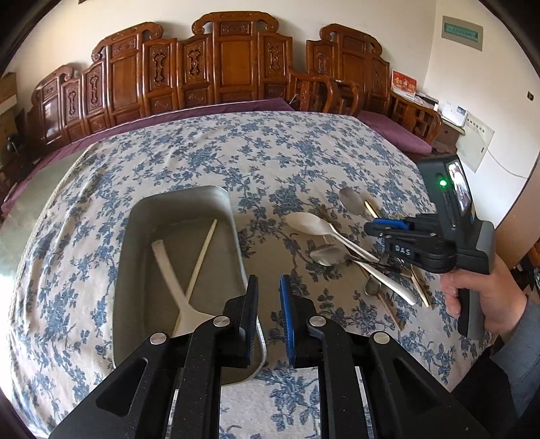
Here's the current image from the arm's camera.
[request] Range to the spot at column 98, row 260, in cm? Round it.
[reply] 21cm
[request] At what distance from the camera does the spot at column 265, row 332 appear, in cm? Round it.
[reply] 18cm
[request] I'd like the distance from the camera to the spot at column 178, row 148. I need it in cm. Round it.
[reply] 41cm
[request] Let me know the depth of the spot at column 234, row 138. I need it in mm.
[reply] 449mm
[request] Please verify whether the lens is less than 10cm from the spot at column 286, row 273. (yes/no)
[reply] No
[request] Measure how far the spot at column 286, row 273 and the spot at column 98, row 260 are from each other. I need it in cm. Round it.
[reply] 26cm
